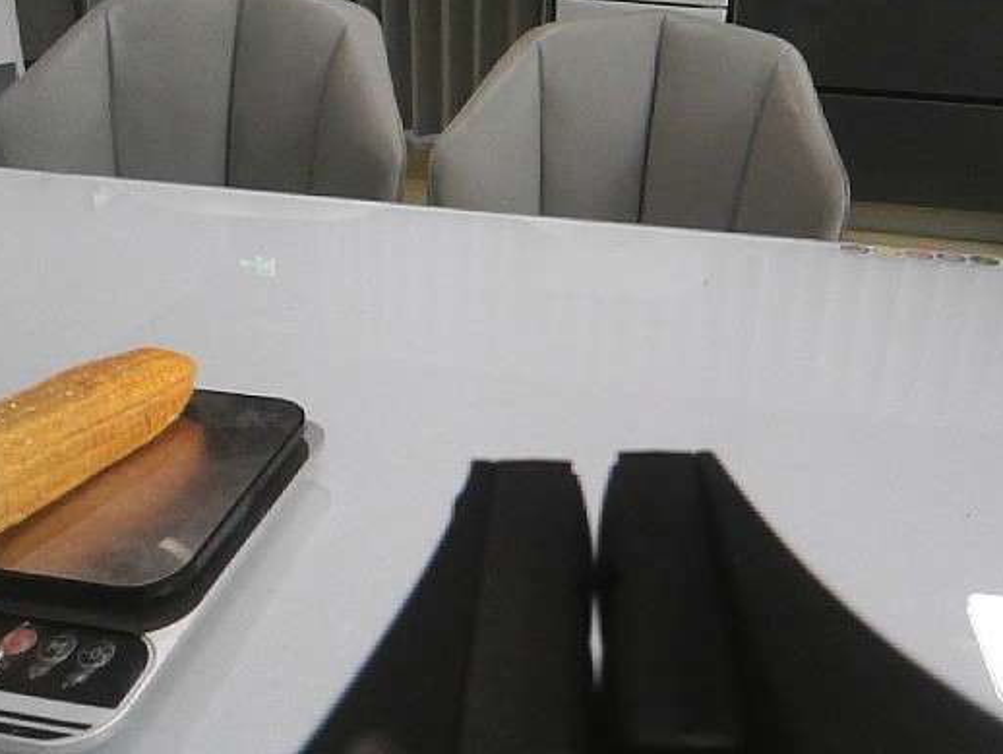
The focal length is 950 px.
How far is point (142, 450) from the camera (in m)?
0.422
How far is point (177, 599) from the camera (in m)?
0.349
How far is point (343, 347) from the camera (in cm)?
61.8
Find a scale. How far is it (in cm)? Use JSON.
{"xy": [80, 599], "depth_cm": 34.4}
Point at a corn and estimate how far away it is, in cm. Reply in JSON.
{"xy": [31, 444], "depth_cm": 36.7}
